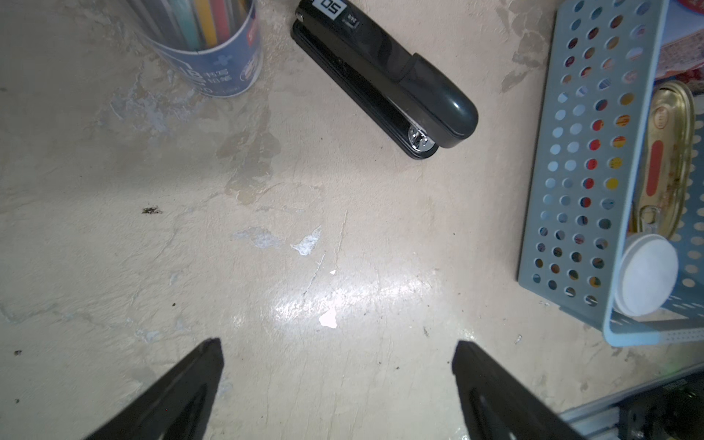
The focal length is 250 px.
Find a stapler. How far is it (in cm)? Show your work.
Pixel: (384, 76)
Endpoints: (353, 100), (404, 48)
Size in pixels = √((404 − 353)² + (100 − 48)²) = 73 px
Actual size ≈ 5.3 cm
Depth = focal length × actual size / size in pixels = 250 × 5.3 / 73 = 18.2 cm
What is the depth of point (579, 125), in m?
0.216
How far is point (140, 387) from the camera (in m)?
0.197
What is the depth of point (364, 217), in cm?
22.4
